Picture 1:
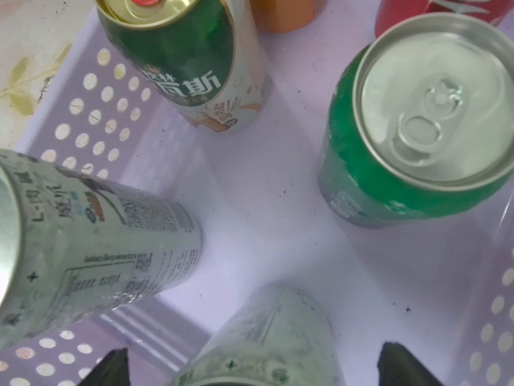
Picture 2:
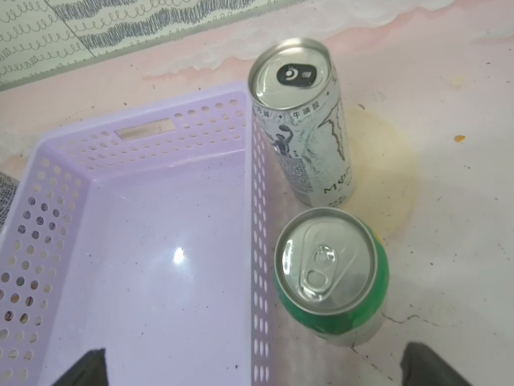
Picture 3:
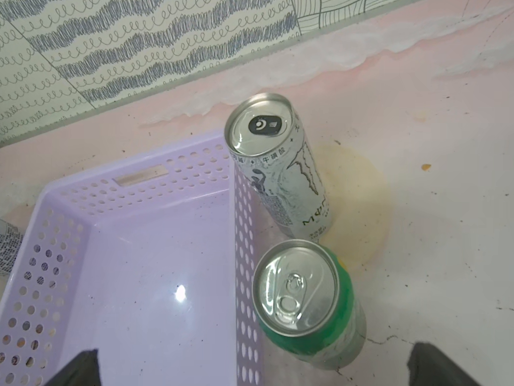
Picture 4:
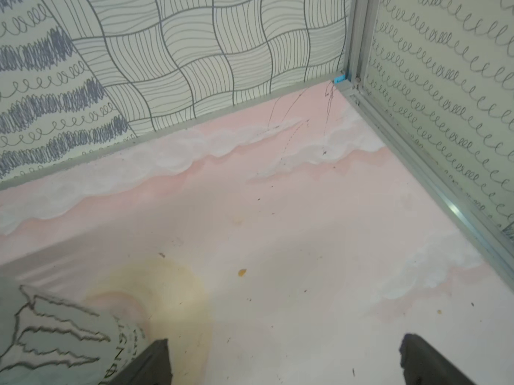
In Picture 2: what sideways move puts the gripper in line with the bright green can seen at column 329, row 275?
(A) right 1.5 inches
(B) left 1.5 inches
A
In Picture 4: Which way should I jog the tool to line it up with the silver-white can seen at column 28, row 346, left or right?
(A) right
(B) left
B
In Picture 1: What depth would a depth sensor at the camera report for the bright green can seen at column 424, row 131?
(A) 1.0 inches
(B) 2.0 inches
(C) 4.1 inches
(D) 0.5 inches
C
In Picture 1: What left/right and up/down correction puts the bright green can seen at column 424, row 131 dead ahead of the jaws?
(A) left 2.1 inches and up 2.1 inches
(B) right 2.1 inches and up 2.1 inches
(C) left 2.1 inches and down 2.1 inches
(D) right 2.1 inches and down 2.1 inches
B
